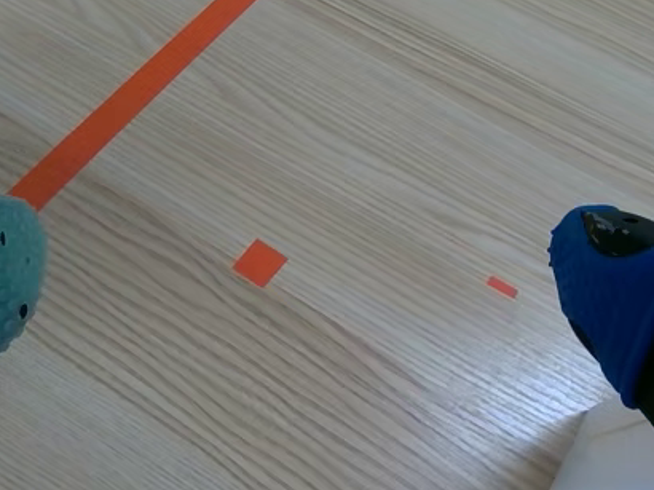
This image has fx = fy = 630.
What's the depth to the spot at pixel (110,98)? Estimated at 13.6 in.
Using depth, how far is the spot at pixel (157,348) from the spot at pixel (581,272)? I'd say 8.9 in.
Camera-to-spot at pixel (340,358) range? Somewhere near 11.6 in.
